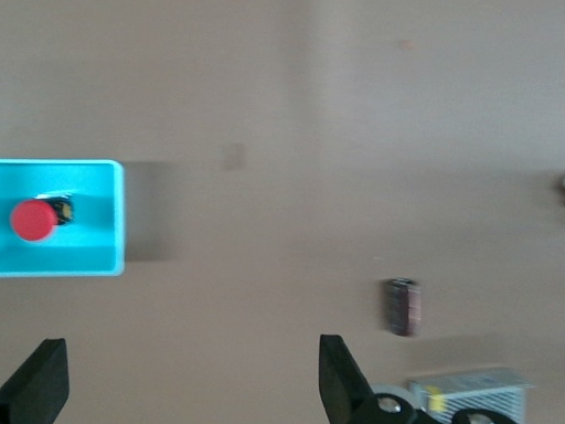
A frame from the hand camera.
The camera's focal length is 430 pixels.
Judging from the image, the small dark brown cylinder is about 6.6cm long.
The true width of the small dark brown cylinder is 4.5cm.
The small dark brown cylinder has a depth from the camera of 48.7cm.
